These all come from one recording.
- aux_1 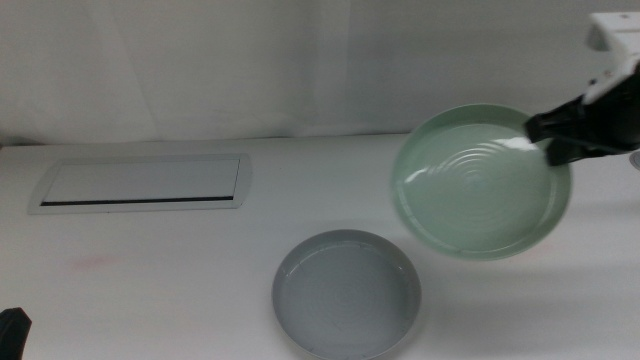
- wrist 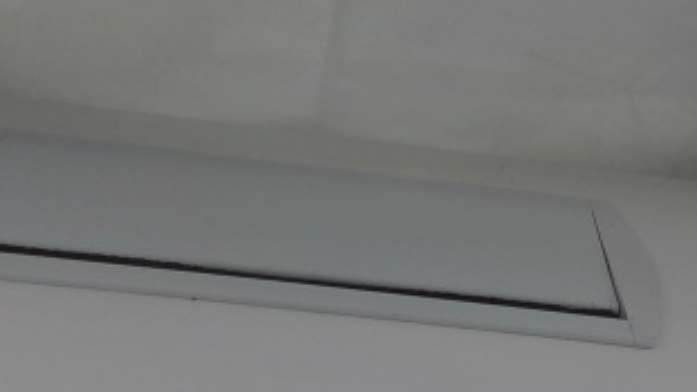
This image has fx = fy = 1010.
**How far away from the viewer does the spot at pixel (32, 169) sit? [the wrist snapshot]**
50.0 cm

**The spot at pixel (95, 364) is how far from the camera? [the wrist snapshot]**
38.3 cm

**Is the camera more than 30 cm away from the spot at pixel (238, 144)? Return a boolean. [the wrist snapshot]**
true

